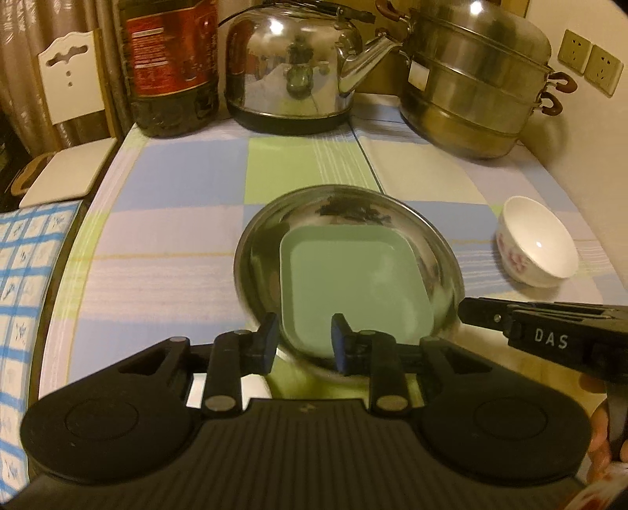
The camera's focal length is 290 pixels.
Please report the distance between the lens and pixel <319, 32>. 33.3 centimeters
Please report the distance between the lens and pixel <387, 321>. 25.5 centimeters
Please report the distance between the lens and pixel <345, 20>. 34.2 centimeters
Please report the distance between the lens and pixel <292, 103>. 39.8 centimeters
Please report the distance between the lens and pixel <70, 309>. 22.3 centimeters
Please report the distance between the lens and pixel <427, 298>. 26.2 centimeters
